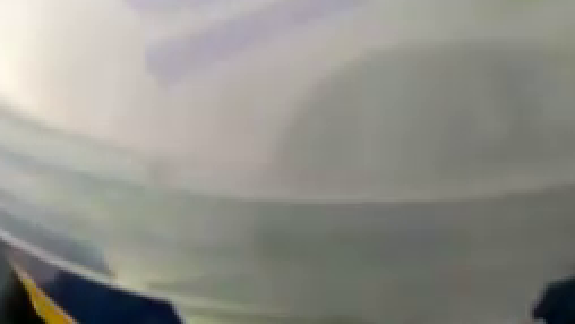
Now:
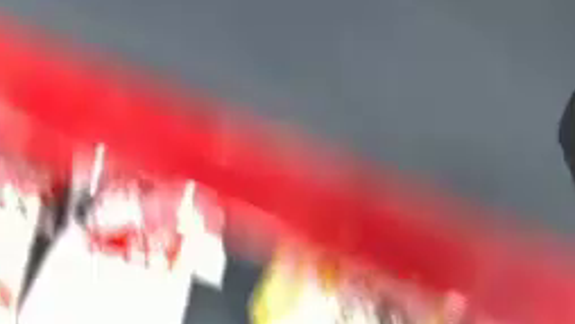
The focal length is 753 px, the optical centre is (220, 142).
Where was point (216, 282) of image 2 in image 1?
out of view
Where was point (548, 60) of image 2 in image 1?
out of view
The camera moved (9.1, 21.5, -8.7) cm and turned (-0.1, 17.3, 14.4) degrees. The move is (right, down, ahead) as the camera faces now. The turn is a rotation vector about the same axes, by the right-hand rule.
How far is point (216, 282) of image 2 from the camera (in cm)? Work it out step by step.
Match in image 1: out of view, so can't triangulate
Estimated depth ≈ 65.9 cm
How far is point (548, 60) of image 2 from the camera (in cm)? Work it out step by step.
Match in image 1: out of view, so can't triangulate
Estimated depth ≈ 27.8 cm
